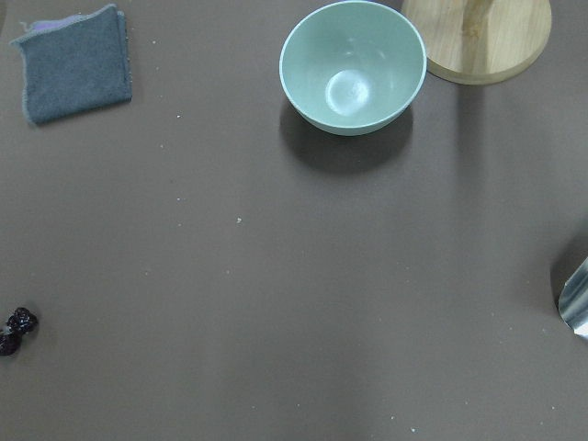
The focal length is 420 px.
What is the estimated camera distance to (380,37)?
16.39 inches

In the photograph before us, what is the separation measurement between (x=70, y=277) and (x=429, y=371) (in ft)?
1.190

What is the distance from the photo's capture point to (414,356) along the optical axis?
37.8 centimetres

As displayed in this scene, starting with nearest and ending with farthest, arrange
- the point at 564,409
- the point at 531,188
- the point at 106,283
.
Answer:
the point at 564,409
the point at 531,188
the point at 106,283

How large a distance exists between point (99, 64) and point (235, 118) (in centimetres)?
17.3

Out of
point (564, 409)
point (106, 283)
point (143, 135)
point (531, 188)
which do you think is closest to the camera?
point (564, 409)

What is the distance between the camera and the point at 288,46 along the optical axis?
402mm

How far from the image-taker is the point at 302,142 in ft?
1.438

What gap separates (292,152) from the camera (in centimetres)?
43.7

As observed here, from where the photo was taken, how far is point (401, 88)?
16.10 inches

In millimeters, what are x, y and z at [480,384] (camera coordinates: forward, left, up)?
(366, -160, -143)

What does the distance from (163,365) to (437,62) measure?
40.2cm

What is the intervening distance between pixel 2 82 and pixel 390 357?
53.6 cm

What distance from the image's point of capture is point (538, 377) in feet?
1.187

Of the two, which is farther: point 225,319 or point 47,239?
point 47,239

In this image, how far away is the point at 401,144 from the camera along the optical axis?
424mm

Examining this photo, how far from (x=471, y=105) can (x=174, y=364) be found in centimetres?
38.6

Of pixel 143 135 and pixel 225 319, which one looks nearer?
pixel 225 319

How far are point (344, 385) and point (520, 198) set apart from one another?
238 millimetres

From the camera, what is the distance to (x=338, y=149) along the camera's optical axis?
1.416ft

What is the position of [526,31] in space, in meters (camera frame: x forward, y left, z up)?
(0.425, -0.233, 0.188)

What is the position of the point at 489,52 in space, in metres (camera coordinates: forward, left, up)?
(0.424, -0.194, 0.166)

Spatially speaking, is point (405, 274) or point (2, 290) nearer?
point (405, 274)
